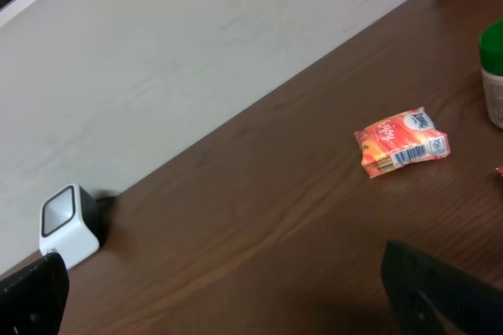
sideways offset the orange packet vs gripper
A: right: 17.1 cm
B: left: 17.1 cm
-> A: right: 17.1 cm
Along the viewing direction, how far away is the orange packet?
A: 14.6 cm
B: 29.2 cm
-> B: 29.2 cm
